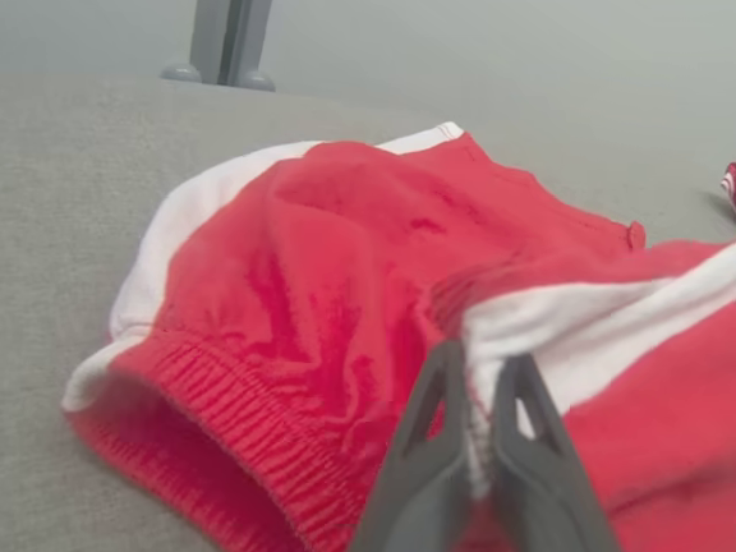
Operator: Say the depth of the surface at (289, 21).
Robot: ~0.685m
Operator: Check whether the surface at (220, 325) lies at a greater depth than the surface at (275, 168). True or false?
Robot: false
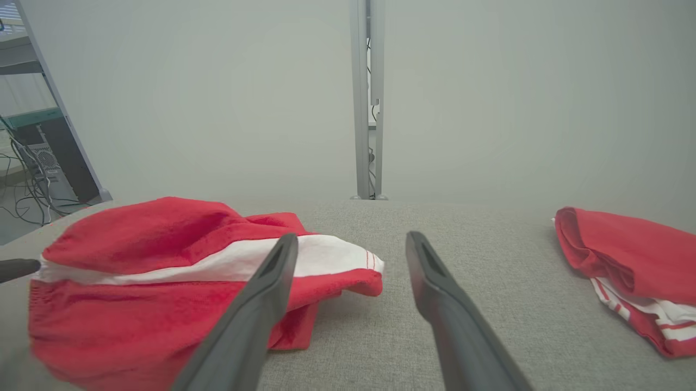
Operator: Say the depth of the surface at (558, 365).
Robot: ~0.186m
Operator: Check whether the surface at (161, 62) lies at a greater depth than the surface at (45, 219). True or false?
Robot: false
